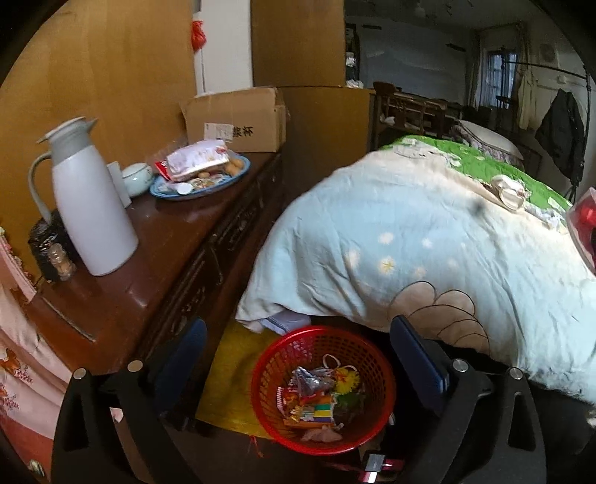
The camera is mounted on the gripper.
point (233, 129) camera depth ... 78.0 centimetres.
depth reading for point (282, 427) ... 29.4 centimetres.
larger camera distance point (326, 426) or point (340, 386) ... Point (340, 386).
